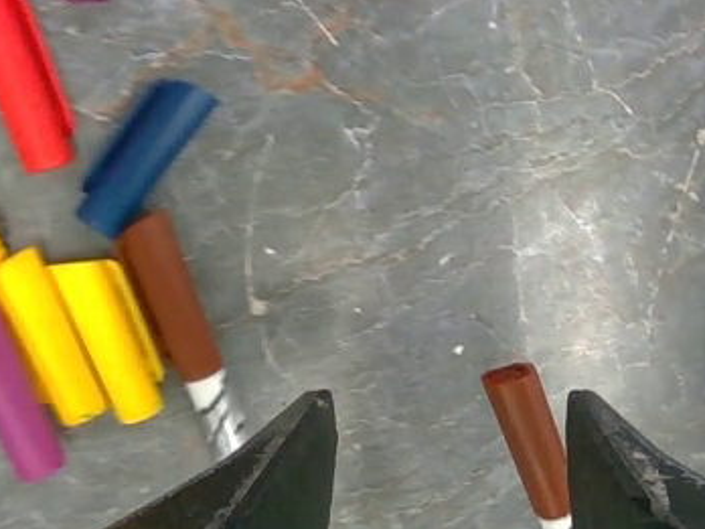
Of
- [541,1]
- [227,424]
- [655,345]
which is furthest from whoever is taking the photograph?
[655,345]

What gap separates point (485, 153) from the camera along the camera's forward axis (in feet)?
0.750

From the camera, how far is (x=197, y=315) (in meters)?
0.200

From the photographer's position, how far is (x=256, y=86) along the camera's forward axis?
0.684ft

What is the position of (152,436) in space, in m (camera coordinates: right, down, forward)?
(-0.050, 0.044, 0.208)

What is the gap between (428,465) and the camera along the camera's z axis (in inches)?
9.13

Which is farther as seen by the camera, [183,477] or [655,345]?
[655,345]

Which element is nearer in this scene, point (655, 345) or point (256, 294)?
point (256, 294)

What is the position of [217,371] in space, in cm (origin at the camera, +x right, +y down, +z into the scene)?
(-3.3, 2.7, 20.2)

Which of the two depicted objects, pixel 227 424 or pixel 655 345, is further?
pixel 655 345

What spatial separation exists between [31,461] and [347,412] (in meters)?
0.079

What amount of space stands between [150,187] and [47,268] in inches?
1.16

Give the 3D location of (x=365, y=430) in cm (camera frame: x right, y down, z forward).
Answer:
(0.4, 4.7, 22.5)

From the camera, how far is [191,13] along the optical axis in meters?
0.202

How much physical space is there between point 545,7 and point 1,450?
18.7 cm

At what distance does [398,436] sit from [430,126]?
0.293ft

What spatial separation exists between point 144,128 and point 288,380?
7.4 cm

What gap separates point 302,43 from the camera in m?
0.211

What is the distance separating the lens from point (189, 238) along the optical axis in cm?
20.7

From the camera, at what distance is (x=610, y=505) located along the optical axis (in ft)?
0.319

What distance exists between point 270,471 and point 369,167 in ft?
0.421

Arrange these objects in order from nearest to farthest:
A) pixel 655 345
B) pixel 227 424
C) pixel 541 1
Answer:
pixel 227 424 < pixel 541 1 < pixel 655 345

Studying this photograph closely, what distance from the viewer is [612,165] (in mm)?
242
